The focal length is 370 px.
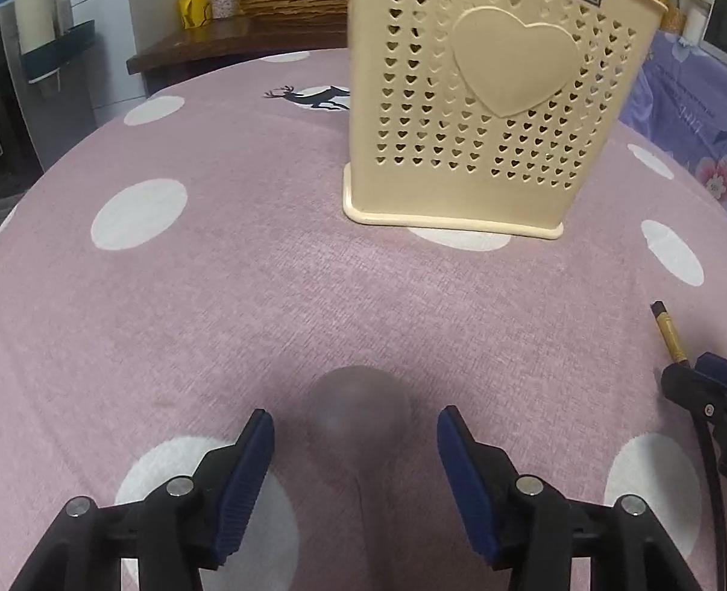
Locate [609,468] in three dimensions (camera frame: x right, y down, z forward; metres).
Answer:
(0.102, 0.069, 0.115)

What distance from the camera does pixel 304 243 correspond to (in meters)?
0.182

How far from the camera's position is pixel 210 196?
0.206 metres

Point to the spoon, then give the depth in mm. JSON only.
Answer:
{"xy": [361, 417], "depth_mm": 128}

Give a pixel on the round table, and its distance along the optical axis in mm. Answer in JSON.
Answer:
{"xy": [235, 290], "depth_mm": 161}

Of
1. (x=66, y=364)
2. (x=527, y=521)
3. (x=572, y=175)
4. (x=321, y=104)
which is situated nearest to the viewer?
(x=527, y=521)

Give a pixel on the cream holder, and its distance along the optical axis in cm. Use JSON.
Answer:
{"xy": [488, 97], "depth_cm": 13.6}

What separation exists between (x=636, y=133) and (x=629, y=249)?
344 millimetres

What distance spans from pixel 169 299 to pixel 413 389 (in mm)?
117

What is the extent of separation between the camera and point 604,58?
0.362 ft

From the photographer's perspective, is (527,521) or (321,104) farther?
(321,104)

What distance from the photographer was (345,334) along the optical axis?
0.493 ft

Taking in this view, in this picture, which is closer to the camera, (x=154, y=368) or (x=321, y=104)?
(x=154, y=368)

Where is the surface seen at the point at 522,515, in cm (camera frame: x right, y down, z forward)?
(3.6, 4.8, 6.6)

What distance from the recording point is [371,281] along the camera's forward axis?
16.9 centimetres

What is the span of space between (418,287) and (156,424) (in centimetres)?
12.6

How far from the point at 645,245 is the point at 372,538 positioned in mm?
260

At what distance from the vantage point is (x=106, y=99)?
64.4 cm

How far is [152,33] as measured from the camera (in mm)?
605

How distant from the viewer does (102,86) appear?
0.615 meters
